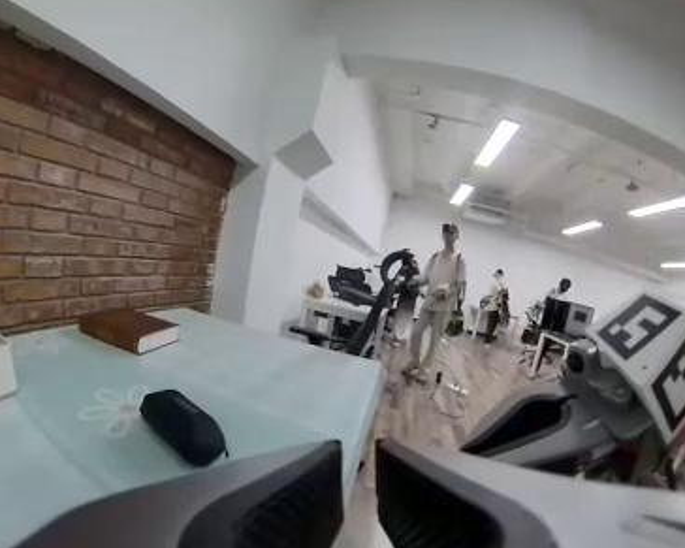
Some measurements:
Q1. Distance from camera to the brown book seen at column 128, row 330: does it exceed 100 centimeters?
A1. no

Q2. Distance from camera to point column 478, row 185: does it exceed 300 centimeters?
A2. yes

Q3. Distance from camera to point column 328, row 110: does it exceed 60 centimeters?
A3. yes

